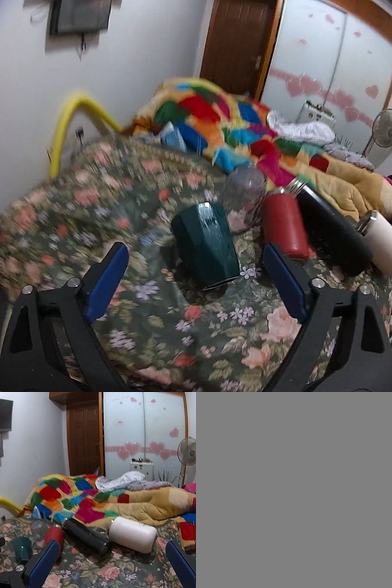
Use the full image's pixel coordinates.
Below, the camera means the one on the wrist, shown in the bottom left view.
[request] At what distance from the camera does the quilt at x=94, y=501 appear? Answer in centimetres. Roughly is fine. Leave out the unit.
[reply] 83
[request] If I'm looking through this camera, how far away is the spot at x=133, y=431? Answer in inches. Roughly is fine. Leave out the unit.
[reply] 73
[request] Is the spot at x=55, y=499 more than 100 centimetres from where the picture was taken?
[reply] no
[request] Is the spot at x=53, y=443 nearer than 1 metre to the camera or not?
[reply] no
